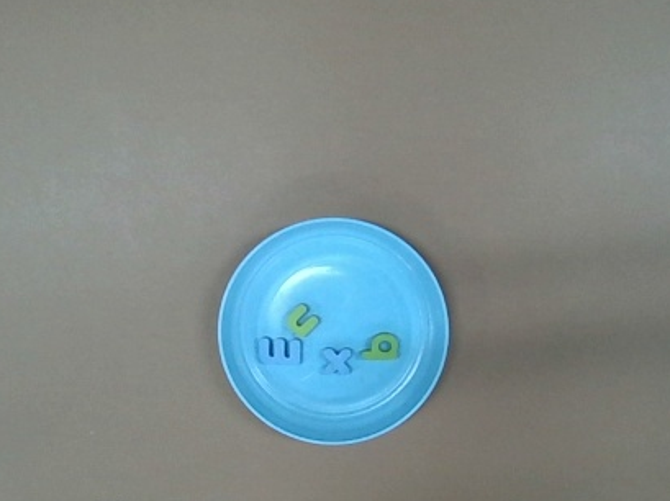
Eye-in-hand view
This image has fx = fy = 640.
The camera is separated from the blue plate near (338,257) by 22 inches.
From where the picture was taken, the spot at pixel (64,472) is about 23 inches away.
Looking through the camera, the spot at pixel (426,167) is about 22 inches away.
